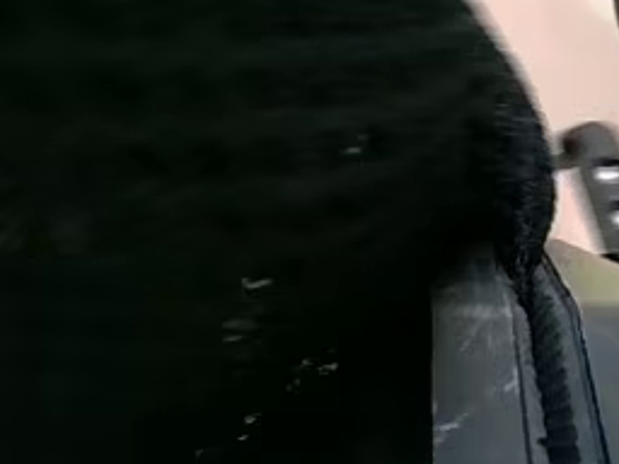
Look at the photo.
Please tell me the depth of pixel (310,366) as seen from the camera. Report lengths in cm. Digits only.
7.6
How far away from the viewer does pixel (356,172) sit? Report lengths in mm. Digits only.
71
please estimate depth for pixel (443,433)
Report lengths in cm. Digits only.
6.2
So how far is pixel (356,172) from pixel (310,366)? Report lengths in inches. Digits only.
0.6
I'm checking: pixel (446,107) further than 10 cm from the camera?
no
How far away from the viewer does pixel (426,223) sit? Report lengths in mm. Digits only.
76
